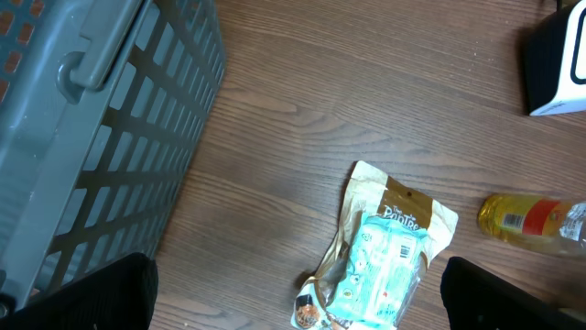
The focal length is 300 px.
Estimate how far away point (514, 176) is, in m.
0.397
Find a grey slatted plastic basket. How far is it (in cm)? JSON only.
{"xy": [113, 63], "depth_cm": 14.0}
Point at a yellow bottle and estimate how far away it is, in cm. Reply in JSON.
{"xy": [536, 221], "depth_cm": 31.2}
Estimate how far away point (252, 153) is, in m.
0.396
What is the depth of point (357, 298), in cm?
34.0
